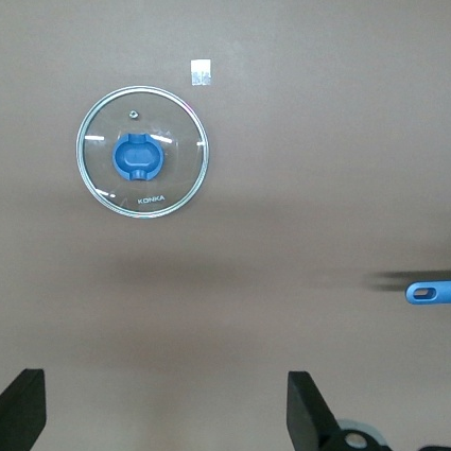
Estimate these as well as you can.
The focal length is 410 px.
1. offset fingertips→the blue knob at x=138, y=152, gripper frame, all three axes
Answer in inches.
2.2 in left; 4.6 in up; 13.2 in forward
